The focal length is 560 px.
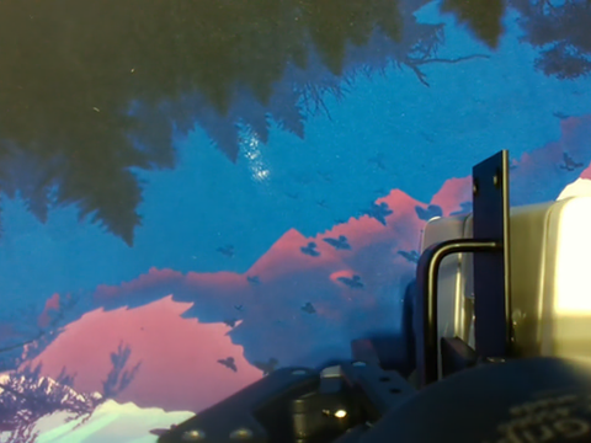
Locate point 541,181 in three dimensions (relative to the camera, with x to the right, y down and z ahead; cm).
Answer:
(16.8, -2.7, 37.6)

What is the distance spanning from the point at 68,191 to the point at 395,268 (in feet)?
0.737

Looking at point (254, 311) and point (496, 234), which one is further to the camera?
point (254, 311)

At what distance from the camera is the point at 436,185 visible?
37.6cm

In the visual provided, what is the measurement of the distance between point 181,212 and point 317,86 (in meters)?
0.125

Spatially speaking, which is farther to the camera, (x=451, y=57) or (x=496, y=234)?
(x=451, y=57)

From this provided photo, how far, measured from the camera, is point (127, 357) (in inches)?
14.68

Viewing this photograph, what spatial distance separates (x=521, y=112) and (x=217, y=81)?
8.19 inches

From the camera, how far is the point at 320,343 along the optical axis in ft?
1.227

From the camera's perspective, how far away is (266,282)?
14.76 inches

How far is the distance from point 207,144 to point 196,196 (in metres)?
0.036

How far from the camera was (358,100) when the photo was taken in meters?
0.378

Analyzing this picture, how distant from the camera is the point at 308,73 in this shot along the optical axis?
14.90 inches

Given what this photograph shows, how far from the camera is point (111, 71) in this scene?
378 millimetres

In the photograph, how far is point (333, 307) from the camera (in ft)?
1.229

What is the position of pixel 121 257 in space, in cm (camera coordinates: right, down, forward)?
(-11.6, 2.4, 37.5)

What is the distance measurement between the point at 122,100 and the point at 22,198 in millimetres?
92

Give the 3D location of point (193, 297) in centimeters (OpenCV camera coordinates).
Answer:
(-6.8, 5.1, 37.5)

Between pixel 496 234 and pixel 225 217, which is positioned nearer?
pixel 496 234

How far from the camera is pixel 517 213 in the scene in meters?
0.208

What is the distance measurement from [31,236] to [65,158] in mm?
57
